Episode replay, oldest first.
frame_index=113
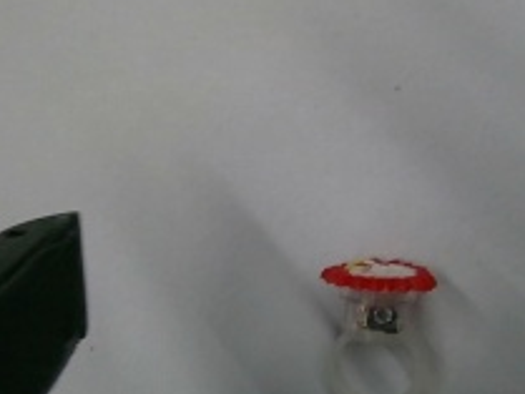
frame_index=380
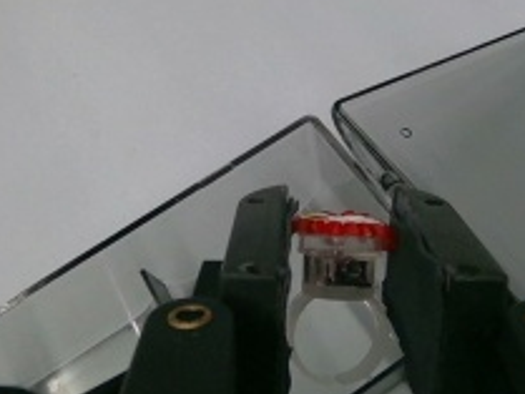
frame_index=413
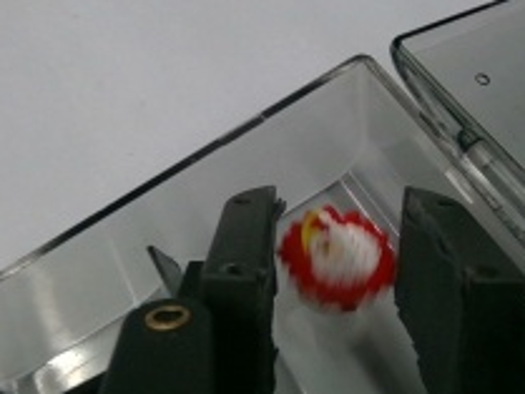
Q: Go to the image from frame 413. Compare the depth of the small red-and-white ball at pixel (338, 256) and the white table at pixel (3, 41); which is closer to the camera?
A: the small red-and-white ball
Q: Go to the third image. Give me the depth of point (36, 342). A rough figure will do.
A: 14 cm
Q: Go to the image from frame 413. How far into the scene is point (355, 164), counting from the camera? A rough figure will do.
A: 15 cm
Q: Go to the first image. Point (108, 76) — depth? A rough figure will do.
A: 16 cm
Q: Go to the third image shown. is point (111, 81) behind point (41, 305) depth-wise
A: yes
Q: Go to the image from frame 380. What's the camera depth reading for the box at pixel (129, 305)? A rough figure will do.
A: 17 cm
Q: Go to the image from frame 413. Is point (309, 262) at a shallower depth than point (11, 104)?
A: yes
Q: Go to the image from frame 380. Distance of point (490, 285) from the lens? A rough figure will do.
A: 7 cm
